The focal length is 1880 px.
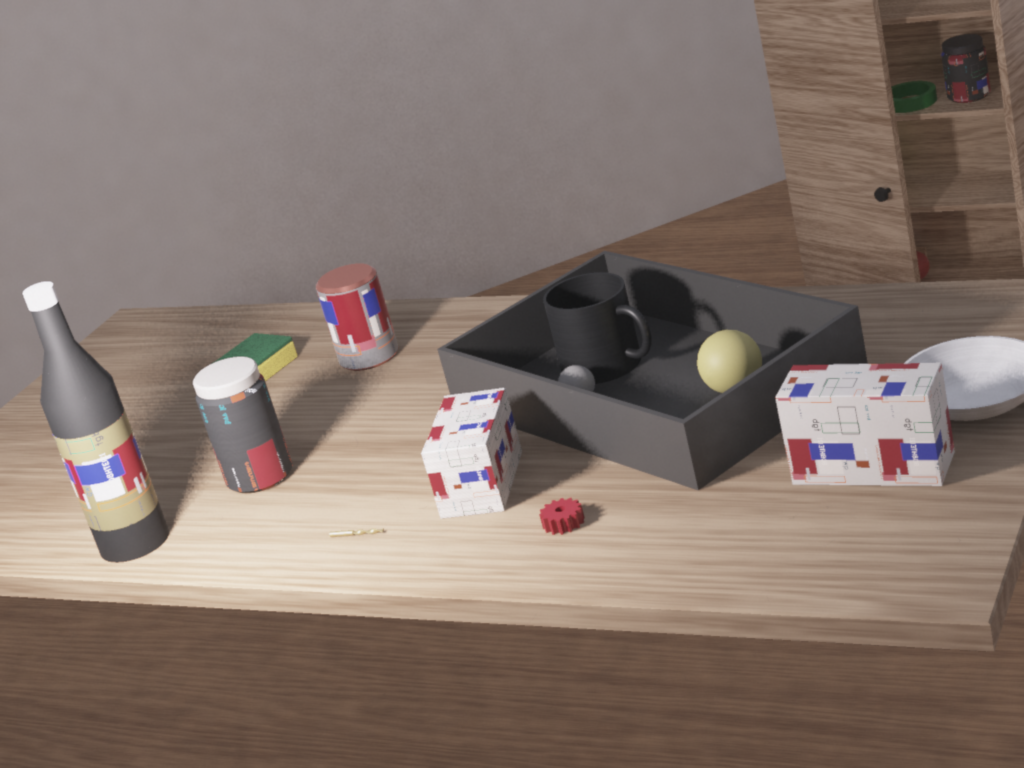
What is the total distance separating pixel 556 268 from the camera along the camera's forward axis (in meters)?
4.647

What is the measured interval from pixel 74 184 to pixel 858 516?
2.859m

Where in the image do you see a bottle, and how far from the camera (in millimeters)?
(95, 439), 1896 millimeters

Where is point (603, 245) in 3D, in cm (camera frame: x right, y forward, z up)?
(22.8, 470.0, 34.6)

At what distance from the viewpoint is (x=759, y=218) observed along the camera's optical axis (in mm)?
4626

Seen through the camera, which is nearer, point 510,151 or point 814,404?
point 814,404

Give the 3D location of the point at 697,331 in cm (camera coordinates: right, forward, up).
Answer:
(20.8, 211.6, 5.9)

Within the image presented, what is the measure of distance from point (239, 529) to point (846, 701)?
1.270 meters

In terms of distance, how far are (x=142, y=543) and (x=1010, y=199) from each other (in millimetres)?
2050

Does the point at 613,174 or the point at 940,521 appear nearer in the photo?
the point at 940,521

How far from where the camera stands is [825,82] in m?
3.399

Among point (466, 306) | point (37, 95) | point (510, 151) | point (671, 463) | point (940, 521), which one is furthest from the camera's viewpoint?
point (510, 151)

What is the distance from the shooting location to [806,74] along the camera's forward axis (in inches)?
134.85

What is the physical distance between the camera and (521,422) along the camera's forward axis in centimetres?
200.2

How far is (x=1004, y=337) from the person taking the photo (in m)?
1.870

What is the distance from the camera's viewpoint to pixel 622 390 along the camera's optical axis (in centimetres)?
203.2

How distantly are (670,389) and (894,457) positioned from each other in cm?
34.2

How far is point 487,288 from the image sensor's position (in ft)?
15.201
